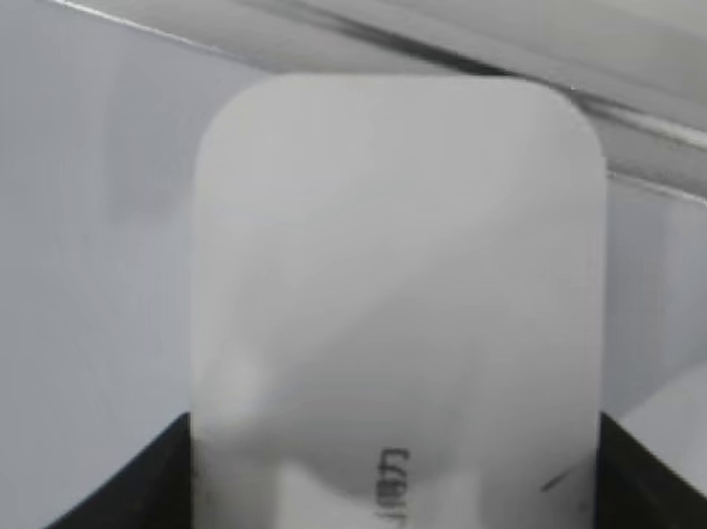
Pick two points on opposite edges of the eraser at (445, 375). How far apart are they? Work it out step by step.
Physical size ≈ 5.9 cm
Endpoints: (194, 371), (601, 379)
Apparent size = √((601 − 194)² + (379 − 371)²) = 407 px
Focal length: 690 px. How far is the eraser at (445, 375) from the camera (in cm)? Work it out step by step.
Distance from the camera = focal length × physical size / apparent size = 690 × 5.9 / 407 = 10.0 cm
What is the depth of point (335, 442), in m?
0.100
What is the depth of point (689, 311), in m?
0.134
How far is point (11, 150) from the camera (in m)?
0.131
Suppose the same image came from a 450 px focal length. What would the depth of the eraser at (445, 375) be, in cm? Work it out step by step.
Distance from the camera = focal length × physical size / apparent size = 450 × 5.9 / 407 = 6.5 cm
